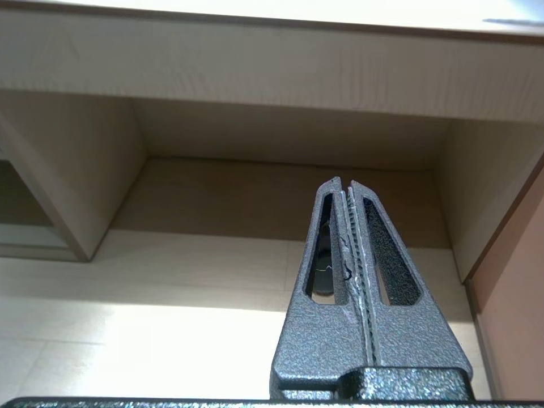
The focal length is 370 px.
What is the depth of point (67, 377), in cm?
90.6
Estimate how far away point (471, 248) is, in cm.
107.2
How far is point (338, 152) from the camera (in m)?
1.42
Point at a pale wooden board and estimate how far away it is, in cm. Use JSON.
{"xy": [37, 51], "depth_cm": 64.0}
